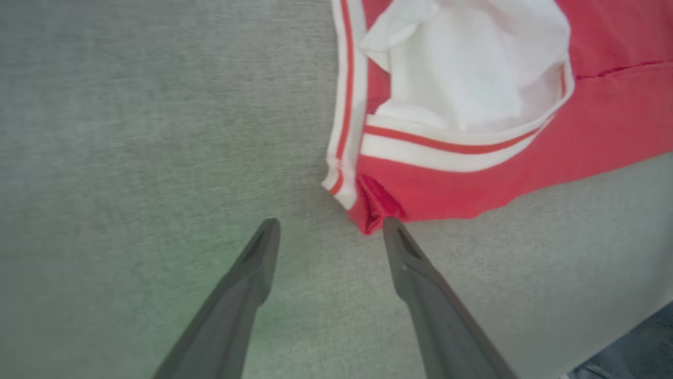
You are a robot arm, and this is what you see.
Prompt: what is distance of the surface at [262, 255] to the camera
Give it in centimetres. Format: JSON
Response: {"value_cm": 8}

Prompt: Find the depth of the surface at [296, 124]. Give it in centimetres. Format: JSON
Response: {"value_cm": 12}

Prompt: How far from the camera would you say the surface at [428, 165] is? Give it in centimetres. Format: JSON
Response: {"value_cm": 11}

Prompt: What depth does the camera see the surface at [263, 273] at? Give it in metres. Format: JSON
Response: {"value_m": 0.08}

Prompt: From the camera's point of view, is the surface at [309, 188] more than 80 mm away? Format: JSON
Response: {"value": true}

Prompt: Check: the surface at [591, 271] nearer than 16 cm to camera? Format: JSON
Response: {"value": false}

